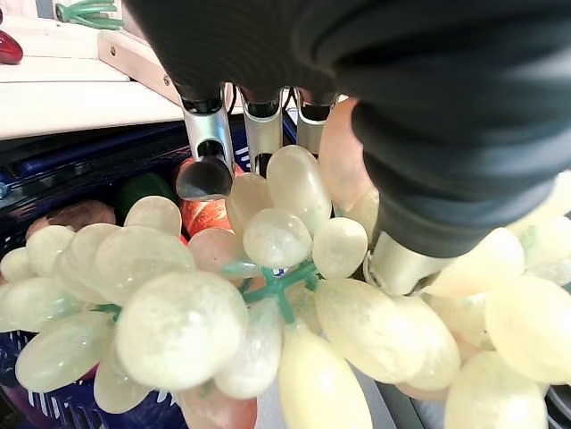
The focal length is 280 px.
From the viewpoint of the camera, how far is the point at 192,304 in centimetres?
7.8

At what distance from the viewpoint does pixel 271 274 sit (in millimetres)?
102

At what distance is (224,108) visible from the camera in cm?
11.2

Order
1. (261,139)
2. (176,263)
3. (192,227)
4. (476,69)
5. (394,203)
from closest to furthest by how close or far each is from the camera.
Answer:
(476,69) → (394,203) → (176,263) → (261,139) → (192,227)

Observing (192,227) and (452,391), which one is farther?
(192,227)

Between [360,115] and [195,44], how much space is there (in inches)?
1.61

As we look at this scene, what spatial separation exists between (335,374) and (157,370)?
51mm

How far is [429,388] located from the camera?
0.091 m

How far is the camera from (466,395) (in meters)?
0.088

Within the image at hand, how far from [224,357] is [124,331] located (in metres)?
0.028

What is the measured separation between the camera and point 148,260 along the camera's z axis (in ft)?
0.289

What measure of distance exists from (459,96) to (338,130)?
58mm

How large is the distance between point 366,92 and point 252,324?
0.073 metres

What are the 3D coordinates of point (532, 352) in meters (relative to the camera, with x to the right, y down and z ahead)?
(0.072, 0.035, 0.084)

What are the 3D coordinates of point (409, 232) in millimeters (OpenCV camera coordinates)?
(31, 0, 72)

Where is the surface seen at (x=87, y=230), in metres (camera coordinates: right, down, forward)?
(-0.070, -0.001, 0.098)

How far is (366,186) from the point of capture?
0.104 metres

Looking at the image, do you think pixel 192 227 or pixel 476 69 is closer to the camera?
pixel 476 69

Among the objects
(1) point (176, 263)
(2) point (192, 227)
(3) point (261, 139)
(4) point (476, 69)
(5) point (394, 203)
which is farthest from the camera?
(2) point (192, 227)

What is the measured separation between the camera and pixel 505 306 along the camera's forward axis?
0.093 metres

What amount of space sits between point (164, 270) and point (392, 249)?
0.229ft

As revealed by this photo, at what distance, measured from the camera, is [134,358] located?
0.239 feet
